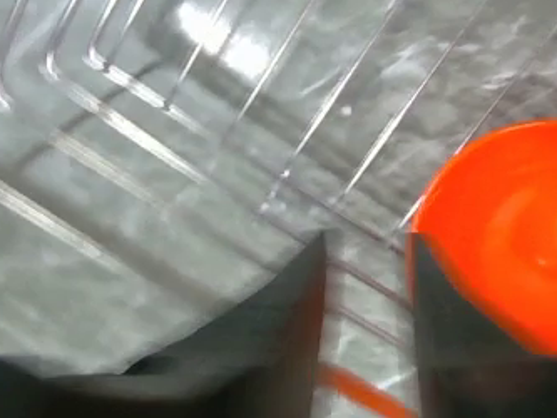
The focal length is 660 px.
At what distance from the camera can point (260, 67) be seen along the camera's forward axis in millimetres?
316

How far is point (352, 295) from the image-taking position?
357 millimetres

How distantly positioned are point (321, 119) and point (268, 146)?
0.031 m

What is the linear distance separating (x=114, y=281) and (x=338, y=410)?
14.7cm

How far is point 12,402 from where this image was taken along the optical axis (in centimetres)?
3.6

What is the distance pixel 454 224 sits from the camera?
270 mm

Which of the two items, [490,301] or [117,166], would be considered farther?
[117,166]

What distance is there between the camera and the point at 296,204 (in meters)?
0.342

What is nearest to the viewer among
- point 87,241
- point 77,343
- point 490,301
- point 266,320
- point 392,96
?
point 266,320

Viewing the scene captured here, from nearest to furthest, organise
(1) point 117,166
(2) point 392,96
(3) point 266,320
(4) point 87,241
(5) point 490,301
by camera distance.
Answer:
1. (3) point 266,320
2. (5) point 490,301
3. (2) point 392,96
4. (1) point 117,166
5. (4) point 87,241

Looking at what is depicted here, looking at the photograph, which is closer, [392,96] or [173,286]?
[392,96]

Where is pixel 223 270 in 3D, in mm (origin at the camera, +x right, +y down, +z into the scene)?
(-28, 32, 367)

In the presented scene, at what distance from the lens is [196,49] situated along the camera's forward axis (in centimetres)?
31.9

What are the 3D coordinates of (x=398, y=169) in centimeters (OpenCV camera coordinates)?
(6.0, -2.0, 32.2)

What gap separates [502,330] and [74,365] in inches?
14.40

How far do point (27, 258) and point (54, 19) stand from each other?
0.446 ft

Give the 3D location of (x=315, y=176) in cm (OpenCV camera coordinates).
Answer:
(1.9, -1.7, 33.3)

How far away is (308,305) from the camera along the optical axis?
0.102 meters

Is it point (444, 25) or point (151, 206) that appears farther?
point (151, 206)

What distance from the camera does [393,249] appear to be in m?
0.340

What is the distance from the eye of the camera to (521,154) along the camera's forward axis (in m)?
0.249

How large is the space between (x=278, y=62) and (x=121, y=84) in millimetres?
79

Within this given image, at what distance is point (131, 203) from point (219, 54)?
96 millimetres
